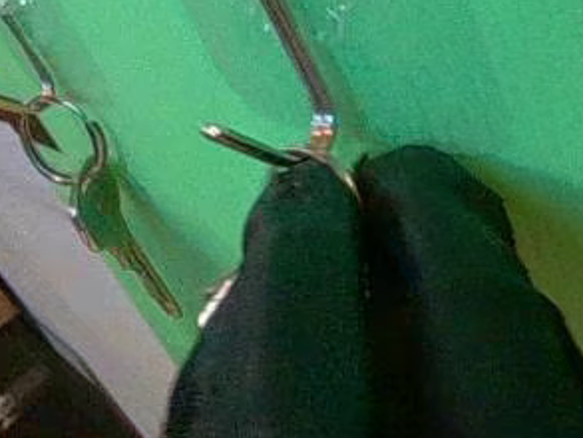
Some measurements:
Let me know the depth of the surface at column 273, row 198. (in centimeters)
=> About 9.5 centimeters from the camera.
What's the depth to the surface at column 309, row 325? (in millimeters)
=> It's roughly 68 millimeters from the lens.
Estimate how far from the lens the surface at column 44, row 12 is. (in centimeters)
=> The camera is 16.4 centimeters from the surface at column 44, row 12.
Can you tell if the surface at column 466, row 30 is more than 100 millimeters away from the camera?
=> no
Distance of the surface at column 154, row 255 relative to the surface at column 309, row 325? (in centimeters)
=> Roughly 16.1 centimeters.
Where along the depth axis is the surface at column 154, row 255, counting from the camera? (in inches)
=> Around 8.8 inches.
